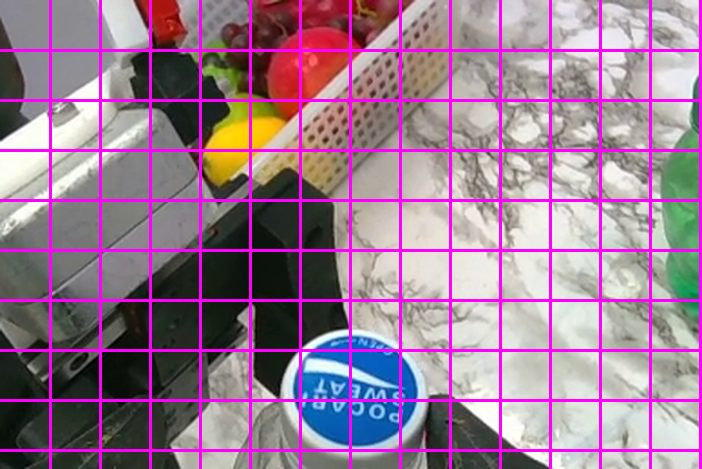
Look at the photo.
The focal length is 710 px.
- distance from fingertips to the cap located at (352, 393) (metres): 0.017
